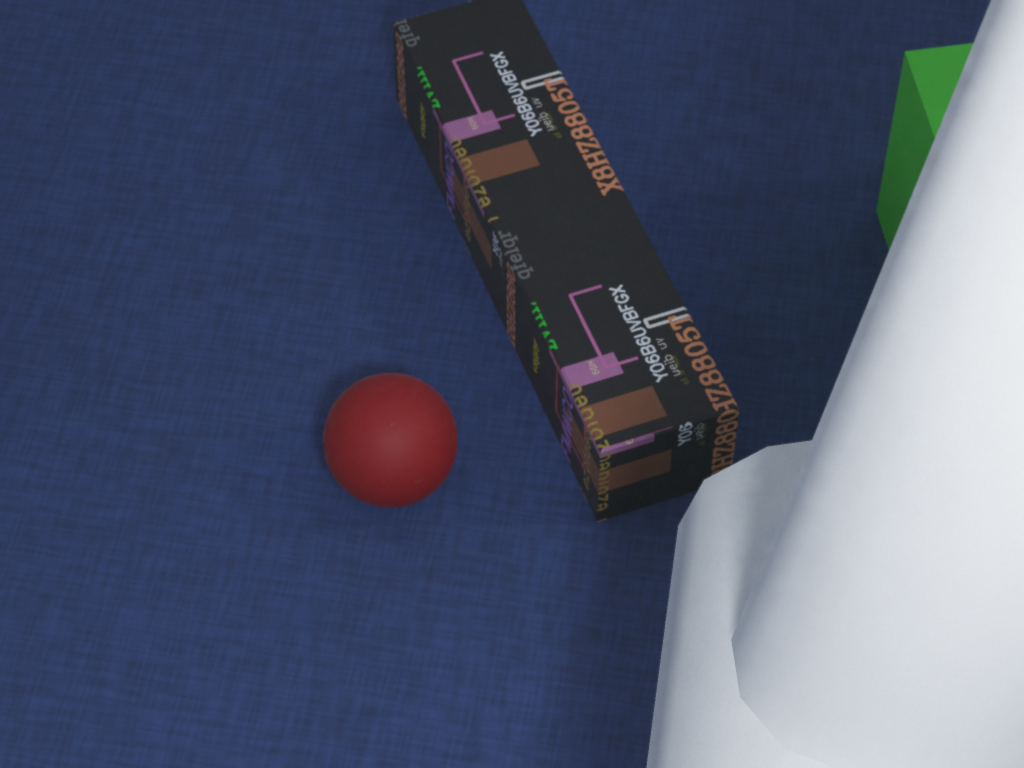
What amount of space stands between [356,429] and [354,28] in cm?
19.7

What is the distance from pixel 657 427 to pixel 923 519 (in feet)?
1.046

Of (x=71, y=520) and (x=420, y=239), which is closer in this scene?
(x=71, y=520)

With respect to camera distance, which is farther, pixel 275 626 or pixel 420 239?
pixel 420 239

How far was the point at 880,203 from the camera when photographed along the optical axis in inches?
32.71

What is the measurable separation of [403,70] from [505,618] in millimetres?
198

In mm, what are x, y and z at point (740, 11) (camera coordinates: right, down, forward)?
(79, -129, 890)

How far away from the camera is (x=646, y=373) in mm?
752

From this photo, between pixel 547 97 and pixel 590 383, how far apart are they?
11.3 centimetres

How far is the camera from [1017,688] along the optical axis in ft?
1.482

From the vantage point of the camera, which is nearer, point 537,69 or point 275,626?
point 275,626

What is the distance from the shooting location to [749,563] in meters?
0.528

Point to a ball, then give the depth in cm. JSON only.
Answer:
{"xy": [390, 440], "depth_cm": 74.0}

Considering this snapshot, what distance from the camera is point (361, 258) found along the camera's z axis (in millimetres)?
826

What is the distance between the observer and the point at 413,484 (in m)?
0.746

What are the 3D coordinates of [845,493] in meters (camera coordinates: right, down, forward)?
(0.057, 0.019, 0.440)

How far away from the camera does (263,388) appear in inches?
31.31

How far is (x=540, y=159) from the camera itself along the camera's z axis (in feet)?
2.625
